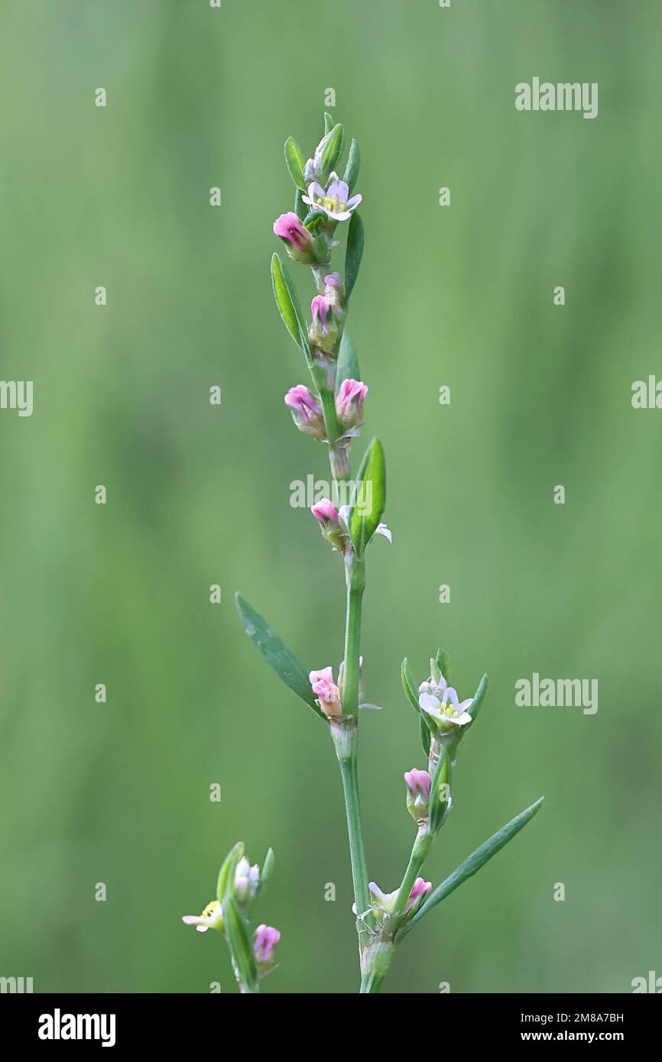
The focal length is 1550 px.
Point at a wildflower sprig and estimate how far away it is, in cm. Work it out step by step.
Position in the image: (350, 535)
Endpoints: (324, 127), (381, 982)
Apparent size = √((381 − 324)² + (982 − 127)²) = 857 px
True size ≈ 8.2 cm
Distance from the camera = focal length × true size / apparent size = 1550 × 8.2 / 857 = 14.8 cm
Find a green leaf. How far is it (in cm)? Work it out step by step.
Position in the image: (475, 861)
Endpoints: (398, 934), (543, 798)
Apparent size = √((543 − 398)² + (934 − 798)²) = 199 px
True size ≈ 1.9 cm
Distance from the camera = focal length × true size / apparent size = 1550 × 1.9 / 199 = 14.8 cm
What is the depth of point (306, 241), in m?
0.15
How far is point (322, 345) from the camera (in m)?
0.15
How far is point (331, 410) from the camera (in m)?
0.15
